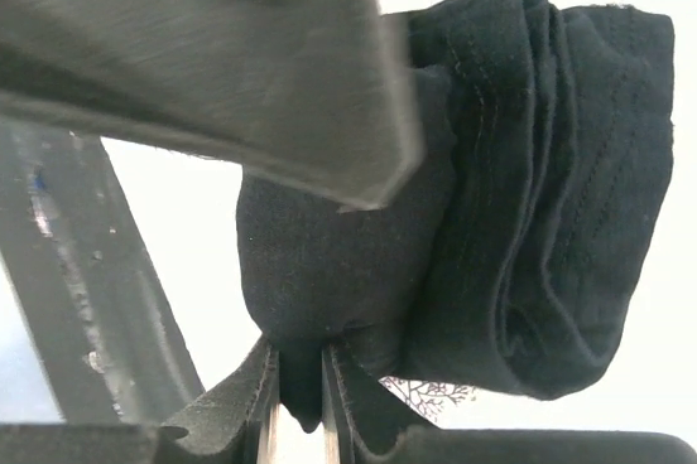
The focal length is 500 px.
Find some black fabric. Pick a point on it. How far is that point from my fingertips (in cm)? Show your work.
Where the fingertips would meet: pixel (302, 340), depth ≈ 14.9 cm
Black fabric: pixel (493, 280), depth ≈ 11.5 cm
Forward = object depth - fingertip depth = 11.5 - 14.9 = -3.4 cm
Right of the fingertips ≈ 4.4 cm
Down from the fingertips ≈ -1.8 cm
Distance = √(forward² + right² + down²) = √((-3.4)² + 4.4² + (-1.8)²) = 5.8 cm
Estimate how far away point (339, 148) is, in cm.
7.4
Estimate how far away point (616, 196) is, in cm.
11.2
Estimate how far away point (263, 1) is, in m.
0.058
